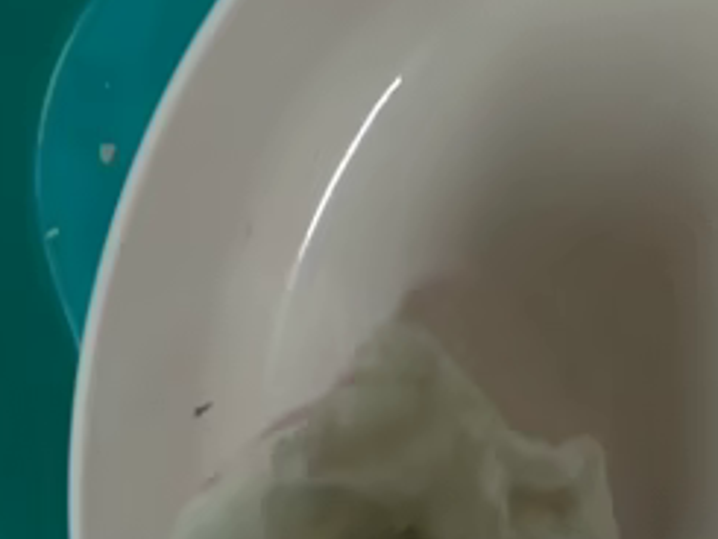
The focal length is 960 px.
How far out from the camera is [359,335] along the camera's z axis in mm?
107

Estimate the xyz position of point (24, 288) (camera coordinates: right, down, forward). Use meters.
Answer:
(-0.043, 0.002, 0.130)

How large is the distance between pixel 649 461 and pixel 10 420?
8.0cm

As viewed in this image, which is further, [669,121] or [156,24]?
[156,24]

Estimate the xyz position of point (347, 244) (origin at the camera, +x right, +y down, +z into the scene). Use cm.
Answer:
(-0.1, -0.3, 10.6)

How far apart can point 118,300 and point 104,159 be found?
30 millimetres

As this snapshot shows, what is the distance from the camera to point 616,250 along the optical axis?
10.1 cm

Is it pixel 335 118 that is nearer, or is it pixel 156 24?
pixel 335 118

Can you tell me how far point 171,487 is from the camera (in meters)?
0.109

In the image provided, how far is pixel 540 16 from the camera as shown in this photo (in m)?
0.096

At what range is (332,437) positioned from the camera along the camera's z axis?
0.337ft

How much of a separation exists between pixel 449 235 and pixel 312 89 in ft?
0.071

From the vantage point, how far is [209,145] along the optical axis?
0.328 feet

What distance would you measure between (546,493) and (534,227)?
29 mm

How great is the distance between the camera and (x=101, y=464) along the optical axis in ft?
0.349

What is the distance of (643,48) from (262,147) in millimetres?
41

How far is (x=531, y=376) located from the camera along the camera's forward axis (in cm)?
10.5

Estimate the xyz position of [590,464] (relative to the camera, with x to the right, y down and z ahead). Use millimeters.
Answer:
(26, 21, 103)

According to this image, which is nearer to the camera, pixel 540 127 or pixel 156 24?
pixel 540 127

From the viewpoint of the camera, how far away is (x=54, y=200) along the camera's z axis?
0.129m

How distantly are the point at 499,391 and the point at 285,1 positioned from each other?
47 millimetres
